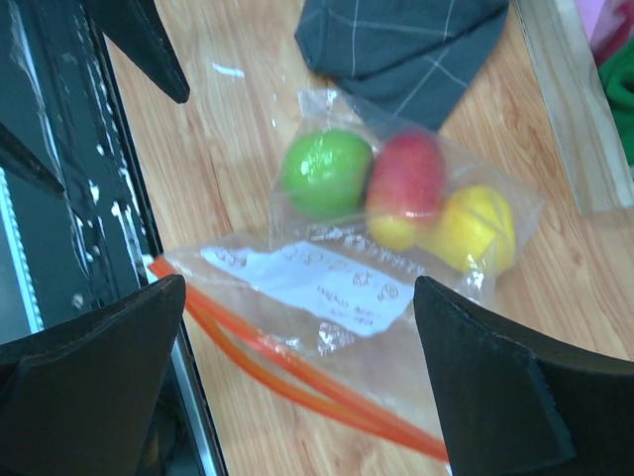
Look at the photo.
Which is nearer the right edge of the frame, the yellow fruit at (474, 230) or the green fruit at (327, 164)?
The yellow fruit.
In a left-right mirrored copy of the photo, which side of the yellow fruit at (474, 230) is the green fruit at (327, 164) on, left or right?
Right.
